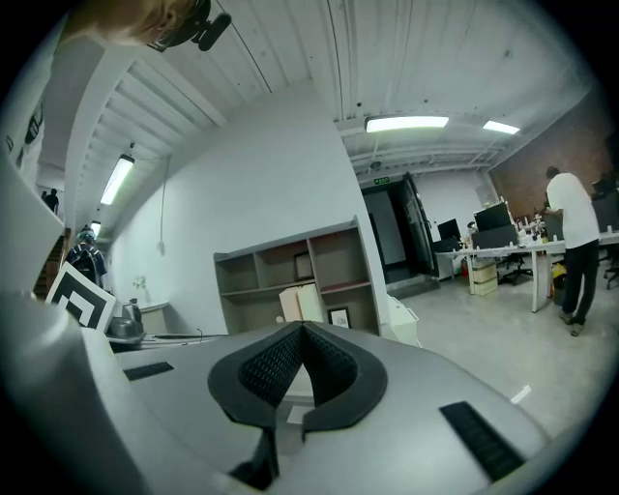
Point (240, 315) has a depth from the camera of 894 mm.
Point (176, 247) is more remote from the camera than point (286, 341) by 998 mm.
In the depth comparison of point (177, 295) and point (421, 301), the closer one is point (177, 295).
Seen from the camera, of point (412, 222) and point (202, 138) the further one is point (412, 222).
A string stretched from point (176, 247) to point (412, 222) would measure 3917 mm.
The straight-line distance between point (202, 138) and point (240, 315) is 1773 mm.
